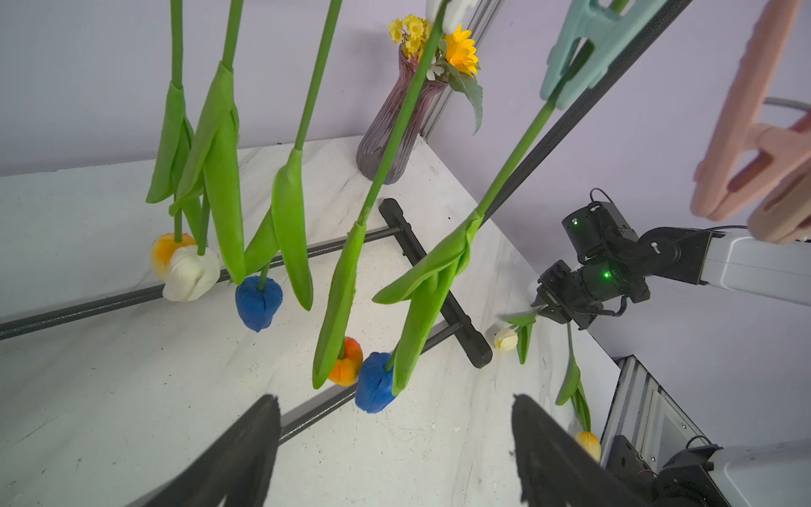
Q1. Tell me how far the end effector's fingertips are from the green stem at (308, 115). No need to be exact.
A1. Approx. 141 mm

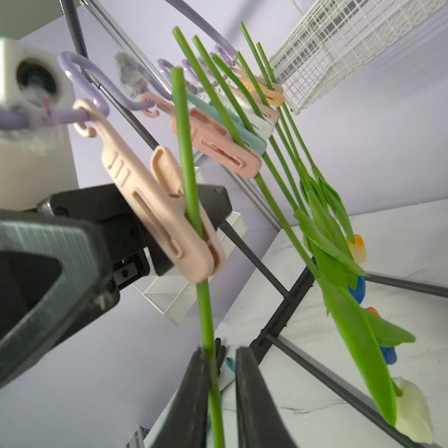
Q2. Tell me how far the end effector's fingertips are from the peach clothespin at (157, 209). No need to be exact.
A2. Approx. 59 mm

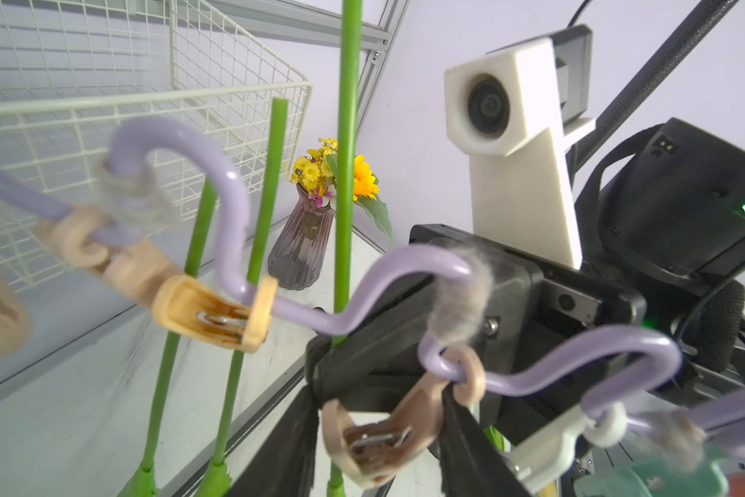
Q3. Tell me how far the end effector's fingertips are from the sunflower bouquet. No need to be exact.
A3. Approx. 332 mm

